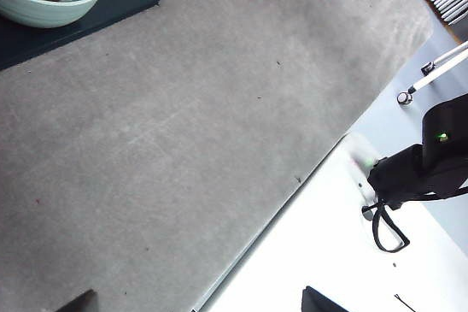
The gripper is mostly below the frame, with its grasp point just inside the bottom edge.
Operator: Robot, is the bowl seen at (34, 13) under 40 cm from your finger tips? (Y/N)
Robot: Y.
